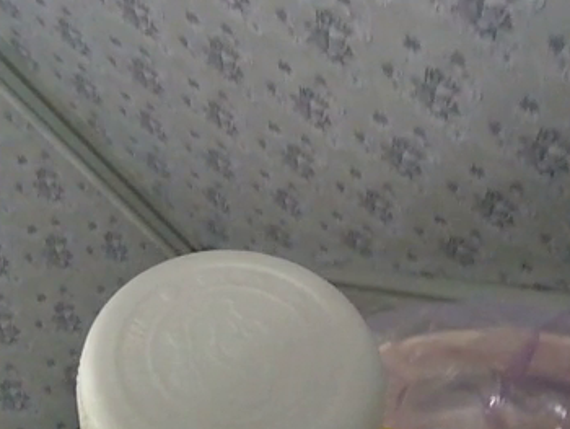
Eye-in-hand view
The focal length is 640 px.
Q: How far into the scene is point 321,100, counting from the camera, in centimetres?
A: about 53.5 centimetres
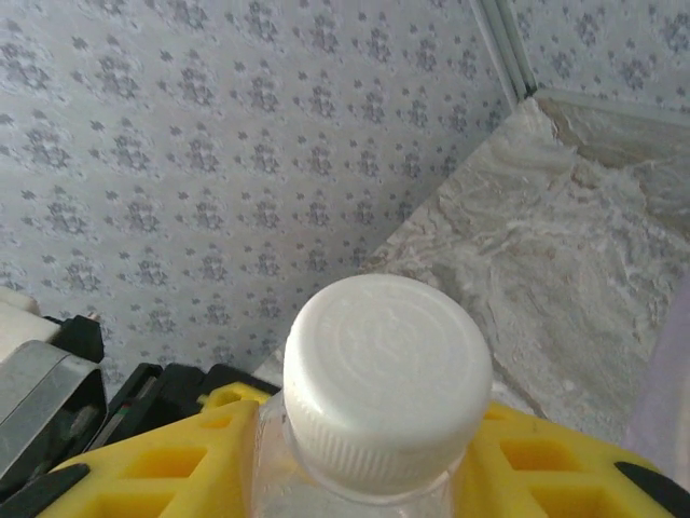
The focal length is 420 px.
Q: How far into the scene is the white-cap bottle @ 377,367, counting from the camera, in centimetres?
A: about 6.2 centimetres
